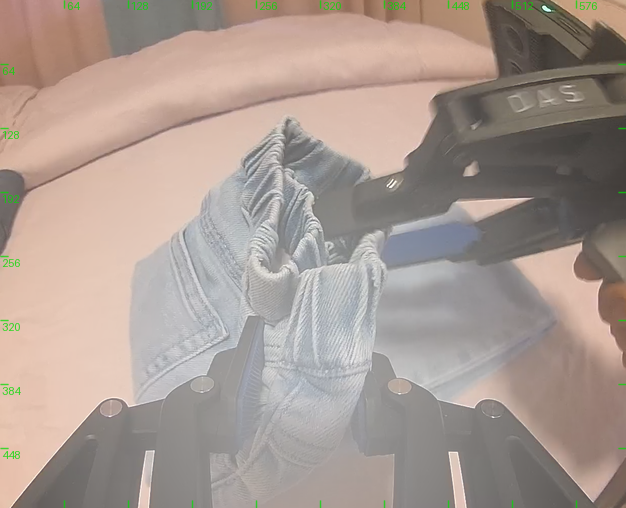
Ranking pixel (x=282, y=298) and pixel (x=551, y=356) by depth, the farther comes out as pixel (x=551, y=356).
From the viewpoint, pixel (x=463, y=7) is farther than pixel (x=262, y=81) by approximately 41 centimeters.
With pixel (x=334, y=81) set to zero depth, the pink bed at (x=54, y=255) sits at -25 centimeters.
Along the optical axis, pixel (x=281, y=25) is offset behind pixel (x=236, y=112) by 36 centimeters.
